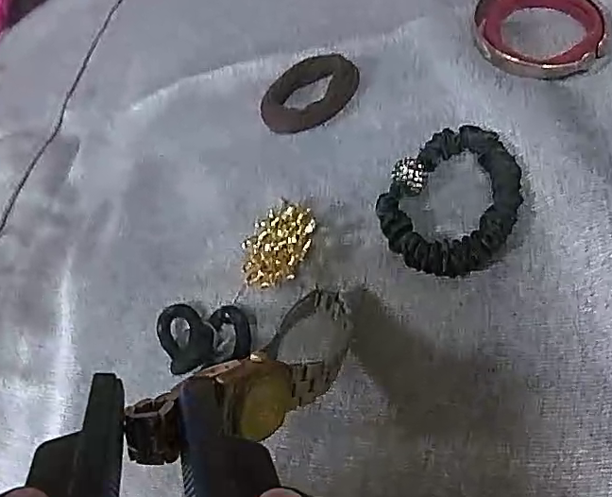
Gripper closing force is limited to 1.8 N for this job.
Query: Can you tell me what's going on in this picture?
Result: Several small accessories are spread out on a pale cloth, including a watch, a dark scrunchie, a glittery gold piece and a few ring-shaped bands. The dark jaws of a gripper reach in from the bottom, close to the watch.
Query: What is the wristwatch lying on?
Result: The wristwatch is lying on a pale grey or whitish cloth.
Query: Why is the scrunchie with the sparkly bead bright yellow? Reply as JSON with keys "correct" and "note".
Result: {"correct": false, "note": "The scrunchie with the sparkly bead is black or very dark, not bright yellow."}
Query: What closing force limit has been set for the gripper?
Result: 1.8 N
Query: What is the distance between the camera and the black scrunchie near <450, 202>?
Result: Approximately 208 mm.
